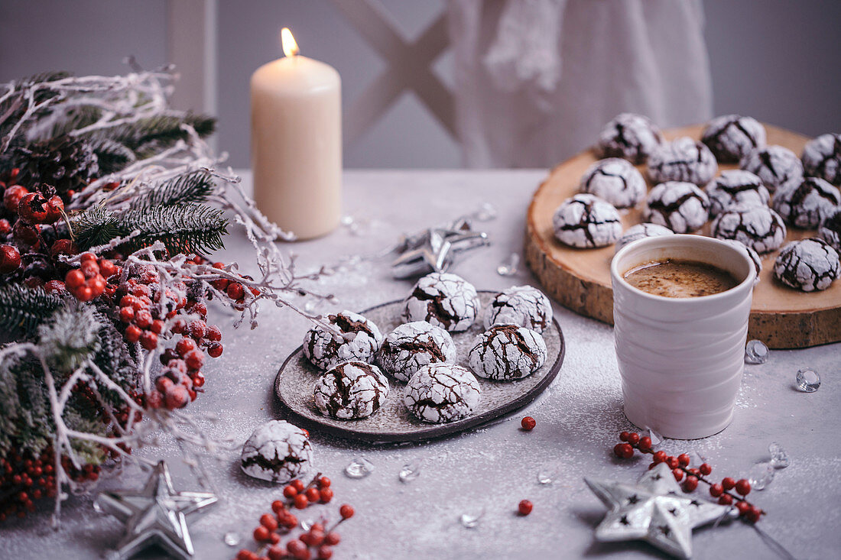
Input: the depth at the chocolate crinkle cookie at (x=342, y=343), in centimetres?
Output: 69.9 centimetres.
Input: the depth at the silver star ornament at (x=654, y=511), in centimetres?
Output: 58.8 centimetres.
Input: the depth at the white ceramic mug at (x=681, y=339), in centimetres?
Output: 61.6 centimetres.
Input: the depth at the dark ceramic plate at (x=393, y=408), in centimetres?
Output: 67.0 centimetres.
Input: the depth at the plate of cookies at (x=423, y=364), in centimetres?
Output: 68.9 centimetres.
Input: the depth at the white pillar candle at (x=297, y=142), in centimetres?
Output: 87.4 centimetres.
